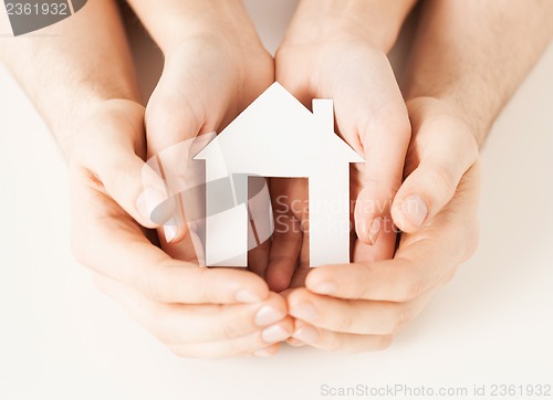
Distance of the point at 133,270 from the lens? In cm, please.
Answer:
56.2 cm.
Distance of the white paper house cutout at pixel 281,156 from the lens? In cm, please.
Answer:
60.7 cm.
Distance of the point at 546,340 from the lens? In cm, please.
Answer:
62.6 cm.
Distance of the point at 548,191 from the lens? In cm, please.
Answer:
70.5 cm.
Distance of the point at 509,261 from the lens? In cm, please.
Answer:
66.3 cm.
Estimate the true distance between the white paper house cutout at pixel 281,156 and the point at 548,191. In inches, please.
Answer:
8.1 in.
